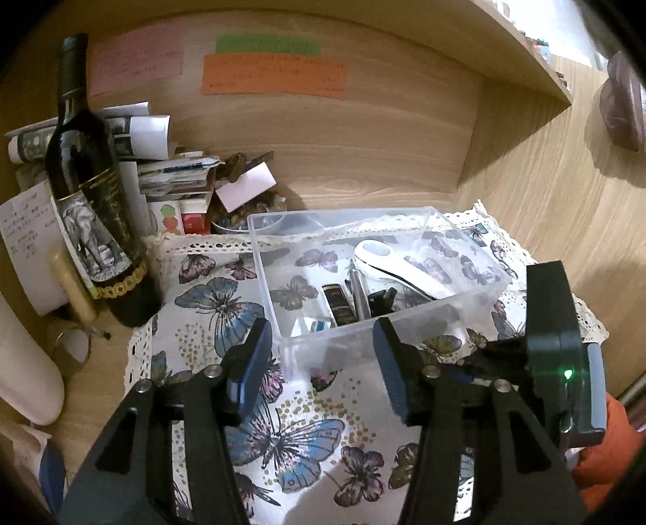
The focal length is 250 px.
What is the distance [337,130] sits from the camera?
1.149ft

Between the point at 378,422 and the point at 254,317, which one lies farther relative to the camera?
the point at 254,317

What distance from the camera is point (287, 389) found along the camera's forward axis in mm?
183

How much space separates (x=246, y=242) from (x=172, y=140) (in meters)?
0.189

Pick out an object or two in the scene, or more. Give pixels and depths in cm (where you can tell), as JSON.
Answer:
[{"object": "dark box", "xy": [339, 309], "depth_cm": 24.5}, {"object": "clear plastic bin", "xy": [350, 341]}, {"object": "metal pen-like tube", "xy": [360, 297], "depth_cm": 25.8}, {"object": "white cylinder", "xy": [24, 364]}, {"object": "dark wine bottle", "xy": [89, 202]}, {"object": "butterfly-print cloth", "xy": [226, 307], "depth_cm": 23.5}]

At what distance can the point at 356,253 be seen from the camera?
11.62 inches

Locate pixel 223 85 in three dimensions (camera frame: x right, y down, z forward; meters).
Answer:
(-0.132, -0.234, 0.251)

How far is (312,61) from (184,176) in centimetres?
23.8

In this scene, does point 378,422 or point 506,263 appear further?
point 506,263

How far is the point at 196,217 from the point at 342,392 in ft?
0.766

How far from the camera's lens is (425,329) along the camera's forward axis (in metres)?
0.212

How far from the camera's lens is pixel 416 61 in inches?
11.62

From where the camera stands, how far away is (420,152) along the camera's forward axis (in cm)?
42.1

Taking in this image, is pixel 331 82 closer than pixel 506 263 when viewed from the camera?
Yes

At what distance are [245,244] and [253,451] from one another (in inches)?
8.83

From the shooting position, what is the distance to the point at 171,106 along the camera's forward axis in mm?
239

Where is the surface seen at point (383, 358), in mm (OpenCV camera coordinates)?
(26, 42, 100)

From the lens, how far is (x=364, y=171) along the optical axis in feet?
1.355
